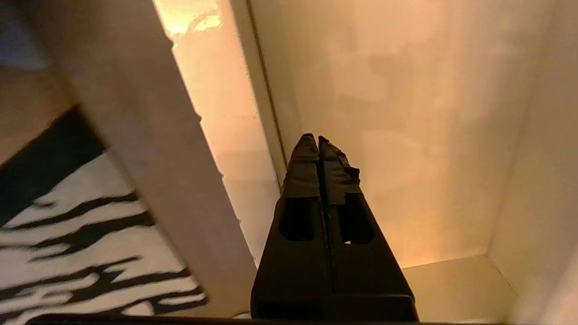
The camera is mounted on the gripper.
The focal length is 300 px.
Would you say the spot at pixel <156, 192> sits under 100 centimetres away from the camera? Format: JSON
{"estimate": true}

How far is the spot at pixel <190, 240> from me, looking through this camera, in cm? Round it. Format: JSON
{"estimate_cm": 69}

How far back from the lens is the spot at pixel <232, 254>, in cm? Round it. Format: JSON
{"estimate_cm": 73}

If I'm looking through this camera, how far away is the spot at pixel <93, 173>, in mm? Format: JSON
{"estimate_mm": 570}

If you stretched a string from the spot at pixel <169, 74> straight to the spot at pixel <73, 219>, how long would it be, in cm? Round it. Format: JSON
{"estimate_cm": 40}

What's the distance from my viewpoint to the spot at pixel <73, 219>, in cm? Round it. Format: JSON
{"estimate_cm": 63}

